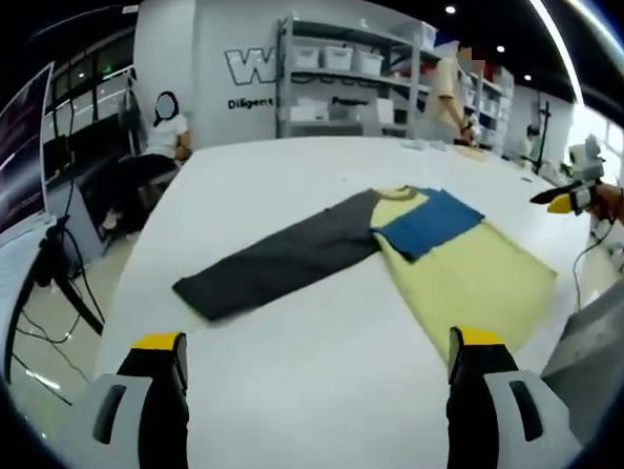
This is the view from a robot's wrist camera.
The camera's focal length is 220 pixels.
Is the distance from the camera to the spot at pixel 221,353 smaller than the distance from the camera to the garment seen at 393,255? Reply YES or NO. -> YES
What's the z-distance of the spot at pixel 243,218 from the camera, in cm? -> Somewhere near 40.2 centimetres.
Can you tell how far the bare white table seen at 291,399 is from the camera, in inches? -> It's roughly 6.2 inches from the lens.
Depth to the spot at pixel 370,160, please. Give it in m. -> 0.734 metres from the camera.
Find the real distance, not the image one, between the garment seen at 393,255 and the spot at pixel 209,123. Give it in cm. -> 260.2 centimetres
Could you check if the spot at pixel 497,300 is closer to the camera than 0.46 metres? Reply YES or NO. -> YES
